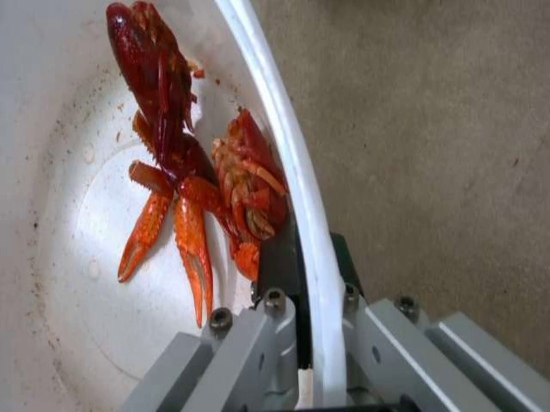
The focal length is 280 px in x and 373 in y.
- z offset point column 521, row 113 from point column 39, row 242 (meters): 0.350
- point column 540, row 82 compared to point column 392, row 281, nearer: point column 540, row 82
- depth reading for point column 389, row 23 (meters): 0.605
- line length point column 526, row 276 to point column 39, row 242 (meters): 0.840
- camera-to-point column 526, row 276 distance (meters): 0.608
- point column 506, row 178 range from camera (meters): 0.583
